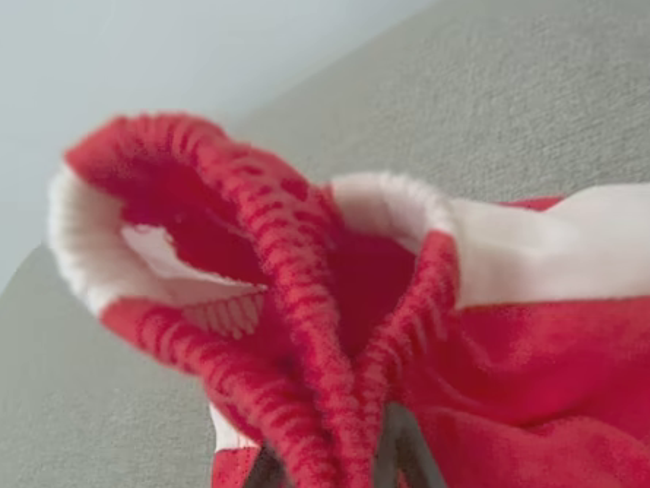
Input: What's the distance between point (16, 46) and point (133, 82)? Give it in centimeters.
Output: 10.2 centimeters
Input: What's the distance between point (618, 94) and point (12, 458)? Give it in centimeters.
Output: 45.7 centimeters
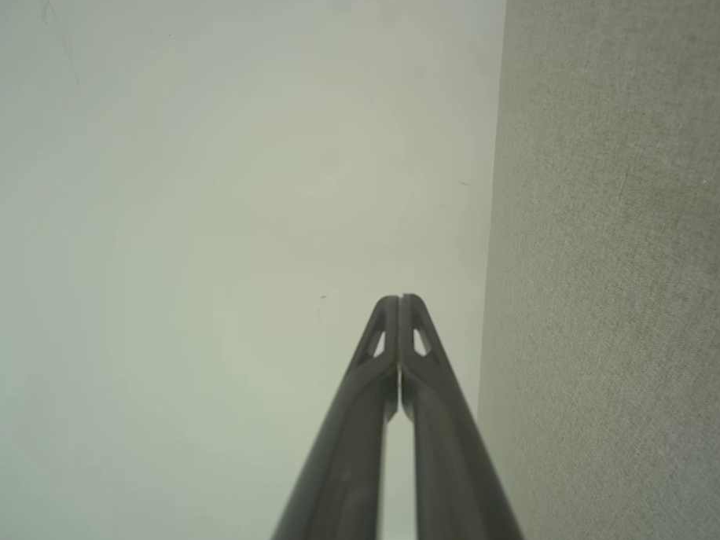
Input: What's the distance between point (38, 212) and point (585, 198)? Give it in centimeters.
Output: 57.5 centimeters
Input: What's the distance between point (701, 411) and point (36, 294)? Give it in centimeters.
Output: 67.0 centimeters
